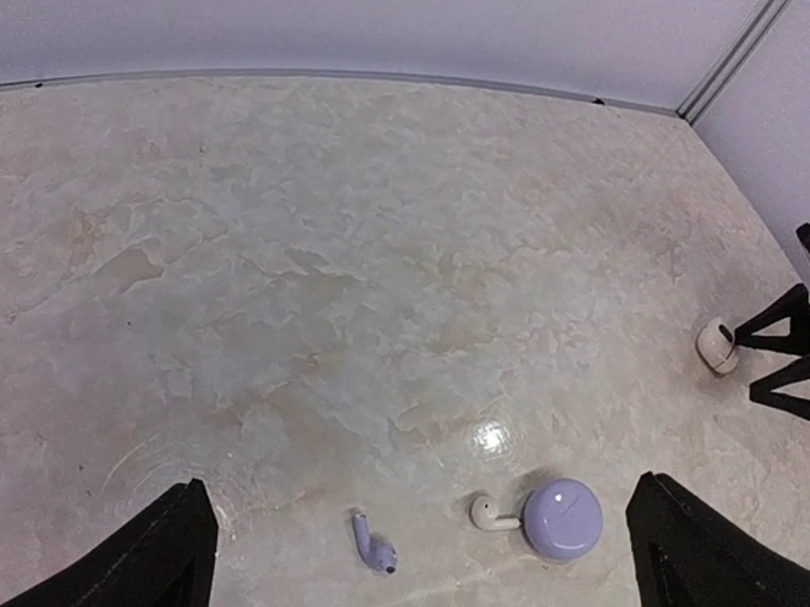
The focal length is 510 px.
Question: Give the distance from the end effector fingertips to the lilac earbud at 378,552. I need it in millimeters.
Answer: ~154 millimeters

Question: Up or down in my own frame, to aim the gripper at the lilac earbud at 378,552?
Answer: Down

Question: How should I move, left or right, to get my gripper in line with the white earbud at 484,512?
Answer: Right

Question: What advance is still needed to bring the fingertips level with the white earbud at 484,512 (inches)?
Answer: ~4.1 inches

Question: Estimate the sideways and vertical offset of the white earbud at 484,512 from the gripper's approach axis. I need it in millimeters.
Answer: Right by 38 millimeters and down by 145 millimeters

